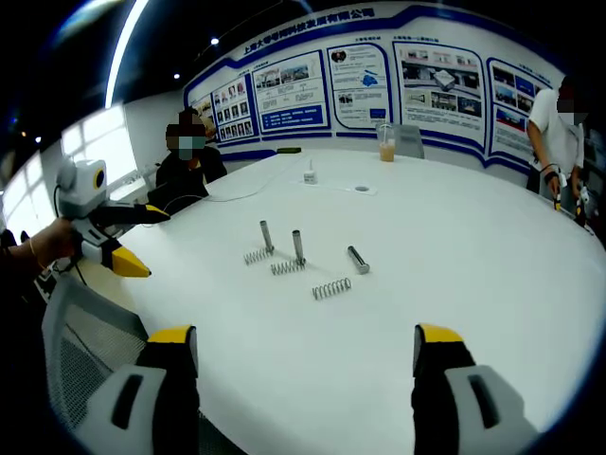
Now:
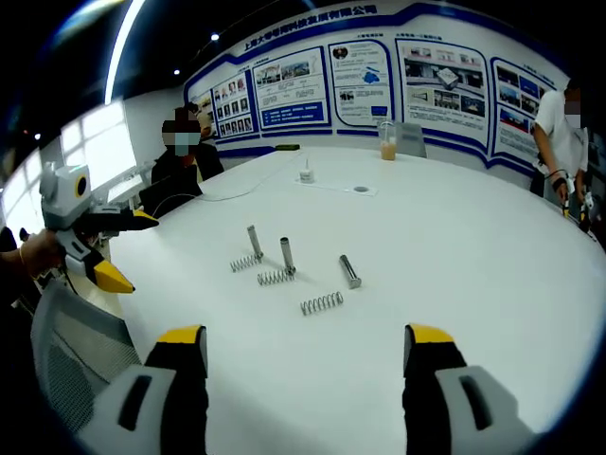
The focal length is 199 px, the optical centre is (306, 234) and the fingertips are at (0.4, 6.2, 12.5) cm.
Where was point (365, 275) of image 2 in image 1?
[372, 262]
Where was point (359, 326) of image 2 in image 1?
[367, 307]
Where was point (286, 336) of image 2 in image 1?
[299, 319]
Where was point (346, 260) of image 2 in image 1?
[354, 250]
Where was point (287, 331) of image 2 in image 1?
[300, 314]
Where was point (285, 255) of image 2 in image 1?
[296, 247]
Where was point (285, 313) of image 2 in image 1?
[296, 299]
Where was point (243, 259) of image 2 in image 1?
[256, 252]
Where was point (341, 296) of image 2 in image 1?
[349, 282]
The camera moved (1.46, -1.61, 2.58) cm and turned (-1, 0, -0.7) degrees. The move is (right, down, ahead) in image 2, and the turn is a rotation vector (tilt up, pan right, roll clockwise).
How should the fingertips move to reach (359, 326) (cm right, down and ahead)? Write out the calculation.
Same point in image 1: (367, 307)
Lens distortion: too large to triangulate
Depth by eye ≈ 20.5 cm
Right of the camera ≈ 6.0 cm
Down from the camera ≈ 10.5 cm
Offset = (right, down, depth) - fingertips = (6.0, 10.5, 20.5) - (0.4, 6.2, 12.5) = (5.6, 4.3, 8.0) cm
Is that point where the fingertips would close? no
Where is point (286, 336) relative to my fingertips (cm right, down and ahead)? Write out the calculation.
Same point in image 1: (299, 319)
Lens distortion: too large to triangulate
Depth by eye ≈ 20.4 cm
Right of the camera ≈ -2.3 cm
Down from the camera ≈ 11.6 cm
Offset = (right, down, depth) - fingertips = (-2.3, 11.6, 20.4) - (0.4, 6.2, 12.5) = (-2.7, 5.4, 7.9) cm
Is that point where the fingertips would close? no
